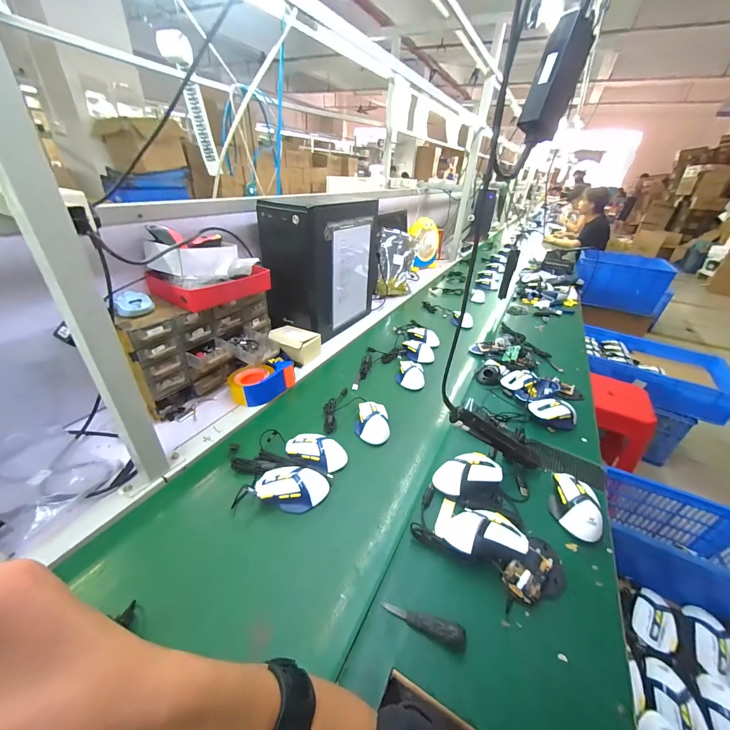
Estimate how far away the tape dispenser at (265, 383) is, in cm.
76.5
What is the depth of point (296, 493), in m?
0.525
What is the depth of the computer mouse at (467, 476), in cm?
54.8
